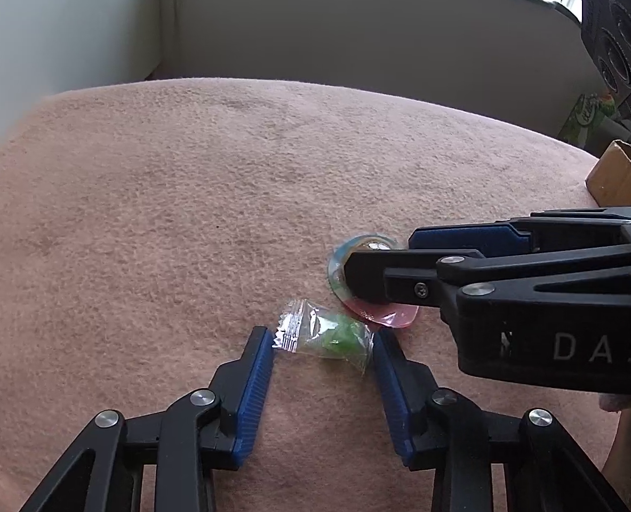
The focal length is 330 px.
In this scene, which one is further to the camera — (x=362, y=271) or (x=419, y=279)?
(x=362, y=271)

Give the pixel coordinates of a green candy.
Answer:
(326, 334)

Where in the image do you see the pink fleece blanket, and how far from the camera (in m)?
(144, 216), 0.149 m

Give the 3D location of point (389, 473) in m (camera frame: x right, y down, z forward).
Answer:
(0.025, 0.076, 0.094)

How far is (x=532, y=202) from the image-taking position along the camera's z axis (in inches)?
8.15

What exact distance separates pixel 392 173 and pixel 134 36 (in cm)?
53.9

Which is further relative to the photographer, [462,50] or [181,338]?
[462,50]

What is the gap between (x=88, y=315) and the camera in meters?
0.112

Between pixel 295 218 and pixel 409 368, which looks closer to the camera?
pixel 409 368

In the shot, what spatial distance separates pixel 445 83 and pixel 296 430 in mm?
788

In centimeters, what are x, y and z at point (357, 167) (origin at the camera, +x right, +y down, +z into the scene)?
(2.5, -5.4, 19.3)

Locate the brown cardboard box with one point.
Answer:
(619, 175)

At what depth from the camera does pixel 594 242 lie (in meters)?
0.091

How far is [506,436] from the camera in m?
0.064

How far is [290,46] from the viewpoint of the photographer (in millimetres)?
575

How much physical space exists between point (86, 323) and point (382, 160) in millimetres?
188

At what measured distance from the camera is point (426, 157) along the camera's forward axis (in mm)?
212

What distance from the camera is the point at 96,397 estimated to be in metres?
0.093

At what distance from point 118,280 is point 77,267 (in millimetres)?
26

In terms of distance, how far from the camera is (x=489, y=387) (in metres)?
0.118
